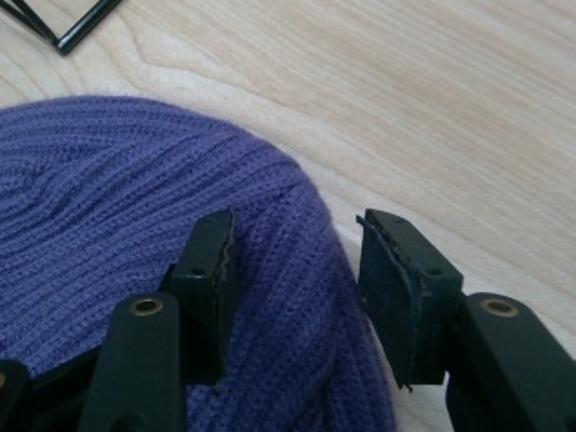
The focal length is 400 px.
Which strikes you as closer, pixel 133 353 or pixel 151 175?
pixel 133 353

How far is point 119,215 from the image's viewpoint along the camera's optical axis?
4.43 inches

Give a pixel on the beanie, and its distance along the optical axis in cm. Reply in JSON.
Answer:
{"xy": [62, 196], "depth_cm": 11.4}

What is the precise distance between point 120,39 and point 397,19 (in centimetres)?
10.6

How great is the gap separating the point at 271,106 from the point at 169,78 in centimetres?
4.1

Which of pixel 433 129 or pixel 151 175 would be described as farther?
pixel 433 129

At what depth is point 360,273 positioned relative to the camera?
100mm

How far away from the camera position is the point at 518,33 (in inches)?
5.68

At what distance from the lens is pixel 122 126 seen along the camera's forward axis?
0.122 metres

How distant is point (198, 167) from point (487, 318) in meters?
0.081

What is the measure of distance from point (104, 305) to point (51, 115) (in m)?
0.071

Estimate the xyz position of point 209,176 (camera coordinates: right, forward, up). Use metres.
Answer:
(-0.022, 0.111, 0.011)

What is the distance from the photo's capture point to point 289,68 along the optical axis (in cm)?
14.5

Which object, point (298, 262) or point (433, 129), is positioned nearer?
point (298, 262)

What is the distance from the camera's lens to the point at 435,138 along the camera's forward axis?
0.135 meters

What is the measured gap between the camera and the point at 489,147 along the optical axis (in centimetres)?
13.4

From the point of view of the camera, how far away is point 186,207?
0.360ft

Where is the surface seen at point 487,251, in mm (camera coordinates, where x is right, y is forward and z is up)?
(61, 125, -11)
